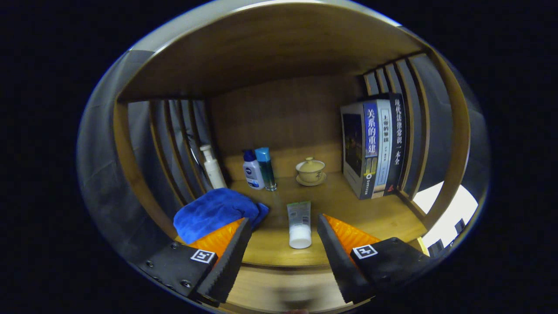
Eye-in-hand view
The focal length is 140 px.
distance camera the white pump bottle near 212,167
No need to be exact. approximately 16 inches
Which is the closer of the two, the blue cloth near 214,211 or the saucer near 312,184? the blue cloth
From where this photo was taken, how far away is the white tube near 299,224? No need to be exact. approximately 9 inches
How far does the surface at 401,148 lie from the point of view of this shot? No need to be exact. approximately 9 inches
